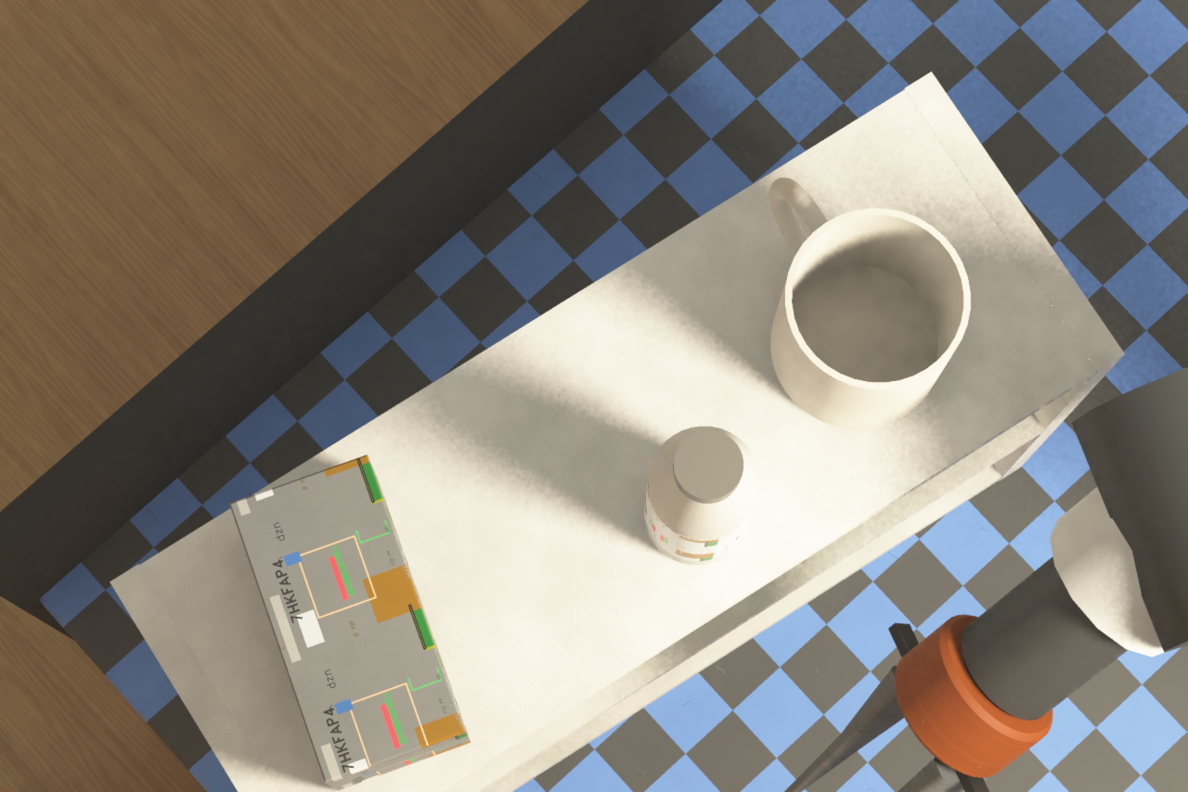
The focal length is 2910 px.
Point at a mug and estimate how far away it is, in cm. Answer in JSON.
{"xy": [863, 310], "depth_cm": 139.8}
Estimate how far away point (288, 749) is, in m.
1.362
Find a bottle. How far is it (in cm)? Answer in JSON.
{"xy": [701, 494], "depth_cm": 123.9}
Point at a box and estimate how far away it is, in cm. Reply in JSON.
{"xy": [349, 623], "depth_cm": 130.1}
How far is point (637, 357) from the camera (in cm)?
139.8
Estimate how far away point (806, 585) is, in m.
1.701
